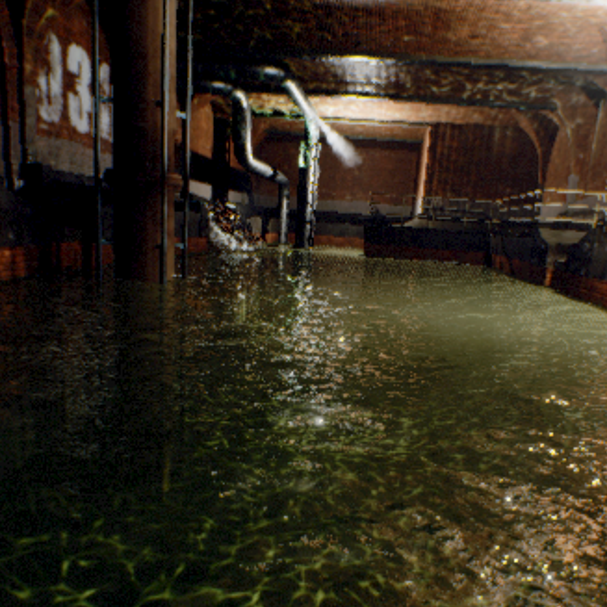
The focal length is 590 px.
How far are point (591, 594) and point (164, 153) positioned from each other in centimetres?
899

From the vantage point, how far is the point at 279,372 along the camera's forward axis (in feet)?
67.2

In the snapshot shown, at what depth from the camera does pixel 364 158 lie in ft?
120

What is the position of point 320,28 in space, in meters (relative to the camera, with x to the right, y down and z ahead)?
(0.44, -6.73, 15.82)

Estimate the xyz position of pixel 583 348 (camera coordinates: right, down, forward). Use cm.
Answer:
(572, 95, 1194)

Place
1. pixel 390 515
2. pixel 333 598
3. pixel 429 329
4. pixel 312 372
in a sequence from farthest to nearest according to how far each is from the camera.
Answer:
pixel 429 329, pixel 312 372, pixel 390 515, pixel 333 598

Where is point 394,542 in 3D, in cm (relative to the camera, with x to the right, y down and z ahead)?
(159, 421, 991)

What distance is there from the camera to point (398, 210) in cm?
3649

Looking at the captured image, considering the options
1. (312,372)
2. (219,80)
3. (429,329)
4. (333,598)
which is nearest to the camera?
(333,598)

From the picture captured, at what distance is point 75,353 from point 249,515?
459cm

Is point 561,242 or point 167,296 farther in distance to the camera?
point 561,242

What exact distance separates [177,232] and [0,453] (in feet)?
27.5

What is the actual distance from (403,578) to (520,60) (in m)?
13.5

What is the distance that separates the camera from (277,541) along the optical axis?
32.0ft

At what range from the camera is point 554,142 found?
24925 mm

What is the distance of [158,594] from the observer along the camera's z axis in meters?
7.88

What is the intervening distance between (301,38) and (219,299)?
9.16 m

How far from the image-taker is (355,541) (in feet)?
32.6

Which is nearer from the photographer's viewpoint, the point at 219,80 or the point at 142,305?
the point at 142,305

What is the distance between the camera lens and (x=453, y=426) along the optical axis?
15627 millimetres

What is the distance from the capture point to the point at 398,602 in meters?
7.97

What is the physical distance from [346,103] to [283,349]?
33.7 ft

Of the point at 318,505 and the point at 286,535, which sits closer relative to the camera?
the point at 286,535
